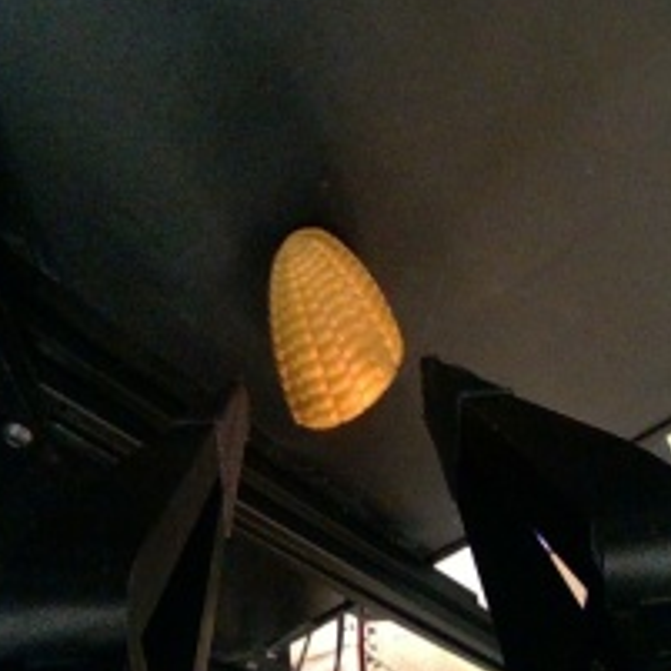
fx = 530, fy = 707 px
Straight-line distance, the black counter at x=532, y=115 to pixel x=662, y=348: 0.107 m.
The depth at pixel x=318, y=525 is 0.258 m.
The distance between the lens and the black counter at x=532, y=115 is 0.143 m.
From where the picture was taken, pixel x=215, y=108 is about 0.138 m away.
